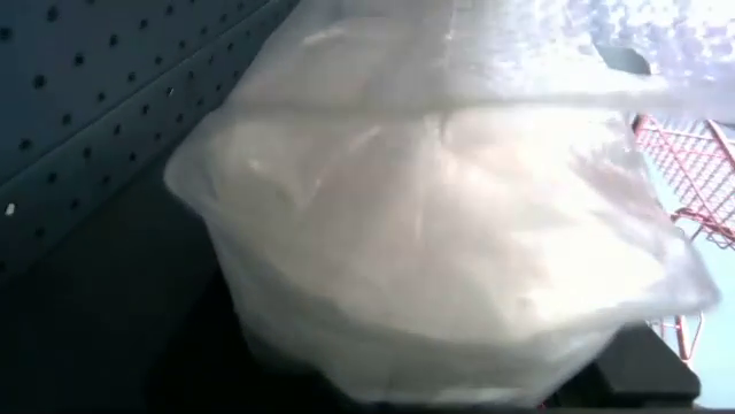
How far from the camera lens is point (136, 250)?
0.818 feet

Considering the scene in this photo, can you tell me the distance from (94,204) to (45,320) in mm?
85

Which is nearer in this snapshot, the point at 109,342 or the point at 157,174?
the point at 109,342

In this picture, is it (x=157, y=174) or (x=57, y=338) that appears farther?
(x=157, y=174)

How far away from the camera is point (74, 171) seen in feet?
0.810

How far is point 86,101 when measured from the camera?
0.790ft

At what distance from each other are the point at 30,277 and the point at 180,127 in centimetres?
15.4

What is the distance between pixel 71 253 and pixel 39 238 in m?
0.019

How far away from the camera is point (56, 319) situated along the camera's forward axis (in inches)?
8.45

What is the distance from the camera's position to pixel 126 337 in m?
0.213

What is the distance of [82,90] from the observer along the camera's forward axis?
23.6 centimetres

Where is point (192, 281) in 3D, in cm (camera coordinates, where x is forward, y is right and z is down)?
(24.0, -11.1, 4.4)

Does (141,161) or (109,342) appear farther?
(141,161)

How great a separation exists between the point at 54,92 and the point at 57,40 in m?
0.029

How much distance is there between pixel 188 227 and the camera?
26.5 cm

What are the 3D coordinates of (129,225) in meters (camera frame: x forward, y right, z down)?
(0.262, -0.165, 0.009)

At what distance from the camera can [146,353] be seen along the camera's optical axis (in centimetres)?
20.9

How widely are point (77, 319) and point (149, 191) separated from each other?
0.102 metres

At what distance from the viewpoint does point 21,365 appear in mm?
197

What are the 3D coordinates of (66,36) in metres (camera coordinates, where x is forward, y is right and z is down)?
(0.217, -0.174, -0.102)
